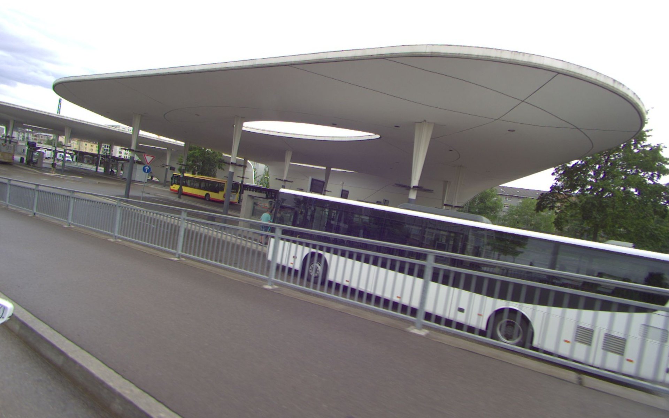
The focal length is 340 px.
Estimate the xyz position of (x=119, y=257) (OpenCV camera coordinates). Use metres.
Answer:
(-4.07, 0.72, 6.47)

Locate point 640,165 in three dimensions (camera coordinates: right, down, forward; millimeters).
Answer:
(15401, -2579, 17357)

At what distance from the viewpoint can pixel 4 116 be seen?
54456mm

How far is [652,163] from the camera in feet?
55.8

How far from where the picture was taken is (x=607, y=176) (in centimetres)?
1870

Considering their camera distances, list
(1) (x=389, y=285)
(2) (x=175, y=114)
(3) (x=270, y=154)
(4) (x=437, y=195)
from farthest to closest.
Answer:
(4) (x=437, y=195)
(3) (x=270, y=154)
(2) (x=175, y=114)
(1) (x=389, y=285)

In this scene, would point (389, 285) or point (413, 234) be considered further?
point (413, 234)

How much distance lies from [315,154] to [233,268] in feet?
68.0

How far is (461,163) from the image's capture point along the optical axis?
889 inches

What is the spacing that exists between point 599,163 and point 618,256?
14513mm

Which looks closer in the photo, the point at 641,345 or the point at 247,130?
the point at 641,345

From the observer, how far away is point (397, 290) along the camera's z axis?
1063cm

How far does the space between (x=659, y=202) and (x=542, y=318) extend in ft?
46.0

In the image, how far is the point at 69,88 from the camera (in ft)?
78.0

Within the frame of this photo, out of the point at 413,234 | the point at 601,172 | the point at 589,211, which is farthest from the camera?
the point at 601,172

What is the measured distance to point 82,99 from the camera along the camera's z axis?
2570 centimetres

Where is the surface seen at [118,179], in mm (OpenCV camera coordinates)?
(-37613, -6479, 59483)

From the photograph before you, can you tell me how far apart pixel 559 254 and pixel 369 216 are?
5310 millimetres

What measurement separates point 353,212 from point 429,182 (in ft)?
93.2

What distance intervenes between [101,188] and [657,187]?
48074mm

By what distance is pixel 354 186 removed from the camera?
51.9 meters

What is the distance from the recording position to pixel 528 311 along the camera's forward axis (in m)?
8.76

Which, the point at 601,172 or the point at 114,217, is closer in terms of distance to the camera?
the point at 114,217
